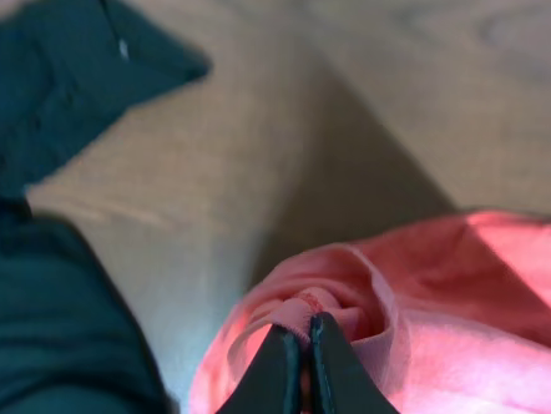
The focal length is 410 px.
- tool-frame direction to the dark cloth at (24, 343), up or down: down
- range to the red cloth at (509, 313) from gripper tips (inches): 13
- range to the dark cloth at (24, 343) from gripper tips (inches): 15
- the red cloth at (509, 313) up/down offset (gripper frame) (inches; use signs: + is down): 8
